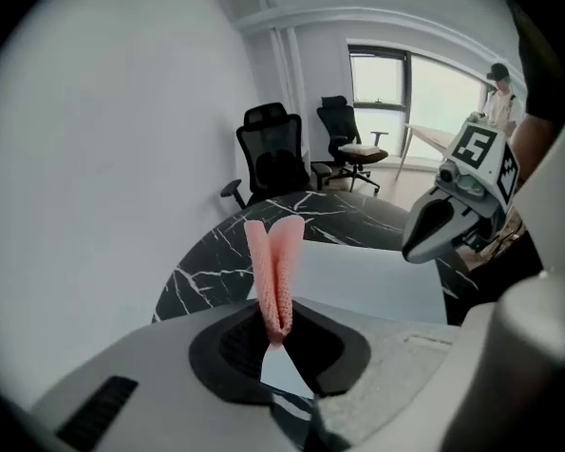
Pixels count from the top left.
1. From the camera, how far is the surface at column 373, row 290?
19.0 centimetres
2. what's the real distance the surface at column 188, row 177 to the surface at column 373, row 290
88.4 centimetres
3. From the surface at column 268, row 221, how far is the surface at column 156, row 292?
60.2 centimetres
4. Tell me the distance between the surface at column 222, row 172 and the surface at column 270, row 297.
104.7 centimetres
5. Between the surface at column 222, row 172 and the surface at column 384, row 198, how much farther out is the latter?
50.4 centimetres
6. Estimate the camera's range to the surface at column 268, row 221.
43.0 centimetres
